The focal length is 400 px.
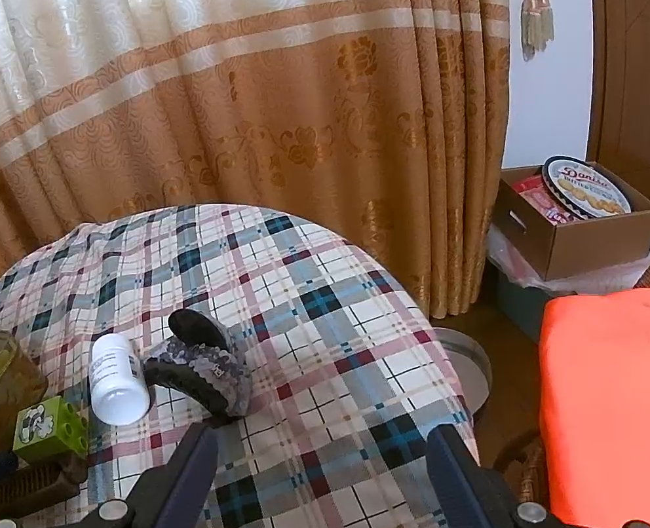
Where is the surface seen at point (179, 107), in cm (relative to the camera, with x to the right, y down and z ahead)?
(-21.2, -24.0, 54.6)

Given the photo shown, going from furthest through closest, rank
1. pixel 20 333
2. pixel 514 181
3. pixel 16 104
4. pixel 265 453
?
pixel 514 181
pixel 16 104
pixel 20 333
pixel 265 453

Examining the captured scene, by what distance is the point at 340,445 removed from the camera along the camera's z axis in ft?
0.567

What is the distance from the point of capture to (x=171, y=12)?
0.467m

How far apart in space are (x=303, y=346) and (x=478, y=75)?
2.062ft

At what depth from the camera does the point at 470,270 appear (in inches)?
35.16

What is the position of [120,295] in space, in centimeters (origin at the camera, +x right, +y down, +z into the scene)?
(-17.1, 2.1, 30.7)

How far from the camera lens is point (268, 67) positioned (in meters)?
0.606

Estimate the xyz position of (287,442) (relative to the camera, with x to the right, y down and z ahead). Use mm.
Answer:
(-18, 86, 181)

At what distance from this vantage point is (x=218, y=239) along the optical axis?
0.342m

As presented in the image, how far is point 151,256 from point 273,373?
0.652ft

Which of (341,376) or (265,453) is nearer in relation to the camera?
(265,453)

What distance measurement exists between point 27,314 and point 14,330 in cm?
2.2

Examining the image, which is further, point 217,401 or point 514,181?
point 514,181

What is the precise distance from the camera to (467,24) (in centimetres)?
57.9

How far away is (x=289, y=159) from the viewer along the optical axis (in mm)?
707

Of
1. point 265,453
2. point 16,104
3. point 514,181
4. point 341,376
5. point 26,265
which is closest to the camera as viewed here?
point 265,453

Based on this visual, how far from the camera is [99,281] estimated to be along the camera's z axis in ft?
1.097

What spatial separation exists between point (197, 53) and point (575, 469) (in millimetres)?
655

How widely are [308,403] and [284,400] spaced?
0.014 m

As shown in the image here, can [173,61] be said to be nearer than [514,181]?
Yes

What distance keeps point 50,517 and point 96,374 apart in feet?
0.314

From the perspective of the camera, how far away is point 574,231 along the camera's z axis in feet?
2.286
